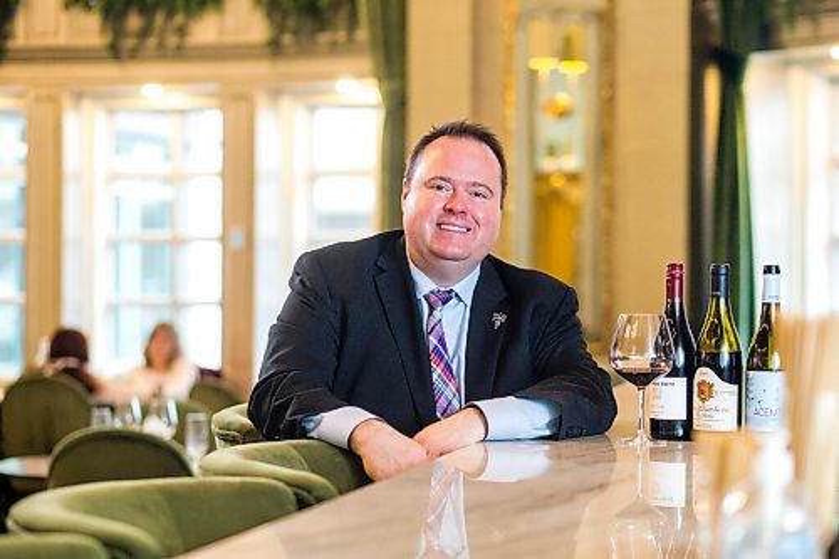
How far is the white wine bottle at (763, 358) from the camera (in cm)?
253.9
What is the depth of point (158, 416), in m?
5.883
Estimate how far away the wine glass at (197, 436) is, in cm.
528.9
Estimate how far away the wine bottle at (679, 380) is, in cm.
270.5
